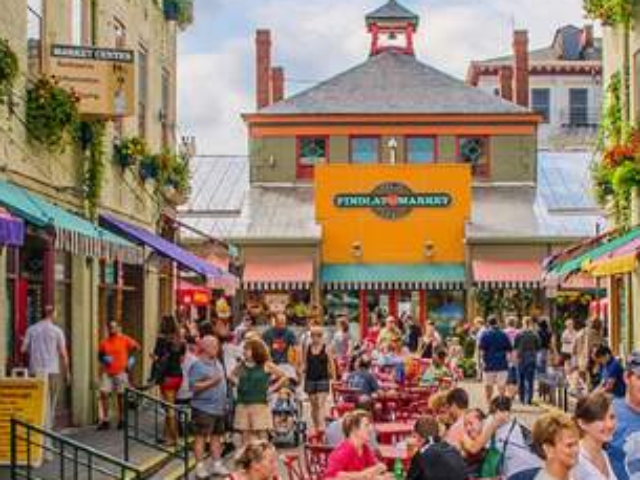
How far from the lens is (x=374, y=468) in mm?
10728

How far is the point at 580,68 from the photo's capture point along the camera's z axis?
75.6m

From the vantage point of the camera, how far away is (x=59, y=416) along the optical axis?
20128 mm

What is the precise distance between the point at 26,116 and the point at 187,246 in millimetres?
15972

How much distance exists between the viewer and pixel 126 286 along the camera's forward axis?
2644 cm

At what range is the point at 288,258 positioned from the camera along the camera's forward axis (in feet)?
141

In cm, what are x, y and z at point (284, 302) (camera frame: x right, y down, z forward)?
(-111, 198, 4378)

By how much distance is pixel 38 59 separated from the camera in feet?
61.8

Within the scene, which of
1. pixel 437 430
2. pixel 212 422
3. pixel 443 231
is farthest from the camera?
pixel 443 231

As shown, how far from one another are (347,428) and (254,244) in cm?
3239

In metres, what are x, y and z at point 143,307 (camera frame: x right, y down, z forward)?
(-3.44, 1.31, 27.31)

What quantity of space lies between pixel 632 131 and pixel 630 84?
1068 millimetres

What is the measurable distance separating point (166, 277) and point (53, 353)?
1363 centimetres

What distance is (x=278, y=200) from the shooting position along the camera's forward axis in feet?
154

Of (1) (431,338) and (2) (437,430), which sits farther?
(1) (431,338)

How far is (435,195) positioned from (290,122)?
745cm

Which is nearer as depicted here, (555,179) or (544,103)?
(555,179)

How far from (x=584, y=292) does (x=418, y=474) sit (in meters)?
31.0

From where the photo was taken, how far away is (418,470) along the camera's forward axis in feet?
32.2

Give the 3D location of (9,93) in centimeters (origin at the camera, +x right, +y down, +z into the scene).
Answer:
(-379, -179, 1709)

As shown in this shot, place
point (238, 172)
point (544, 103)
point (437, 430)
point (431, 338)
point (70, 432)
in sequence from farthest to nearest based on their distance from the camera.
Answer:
point (544, 103) → point (238, 172) → point (431, 338) → point (70, 432) → point (437, 430)

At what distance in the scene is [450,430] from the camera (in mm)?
11676
